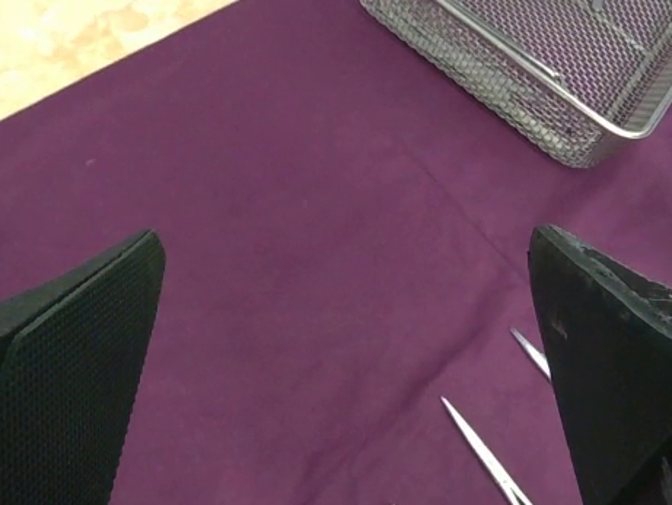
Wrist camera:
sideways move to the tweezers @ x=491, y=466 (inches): 3.4 to the right
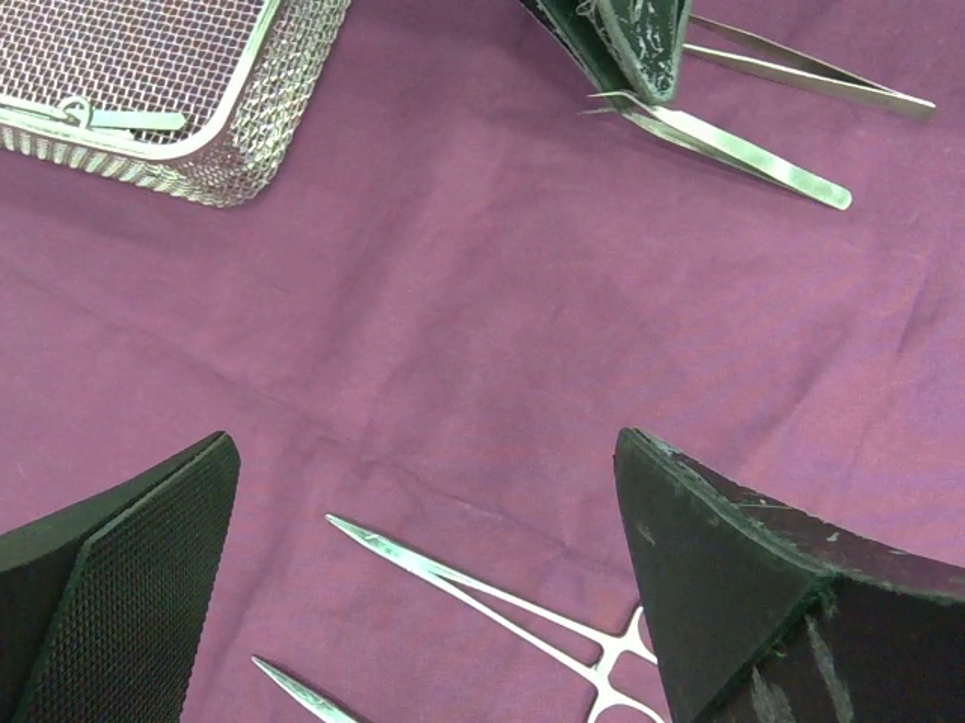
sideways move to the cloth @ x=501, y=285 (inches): 1.3 to the right
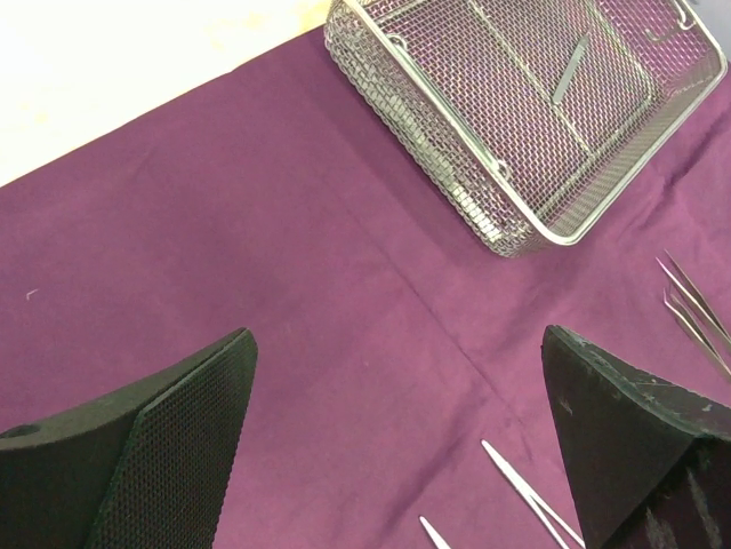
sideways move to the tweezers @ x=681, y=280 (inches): 10.9 to the right
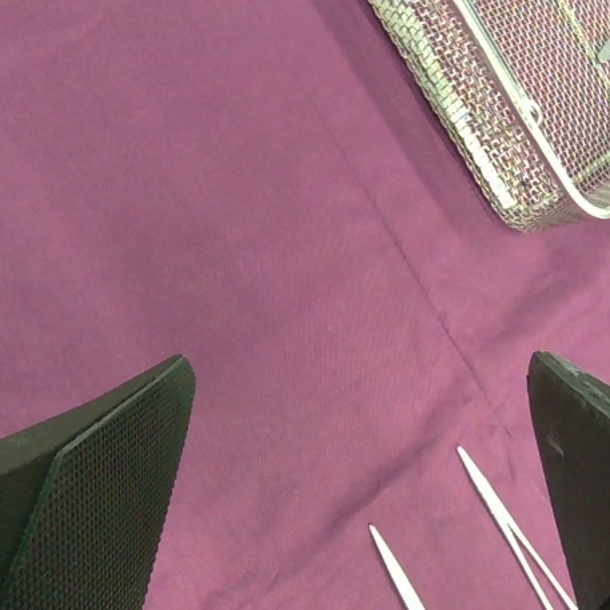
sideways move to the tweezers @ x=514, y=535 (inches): 3.5 to the right
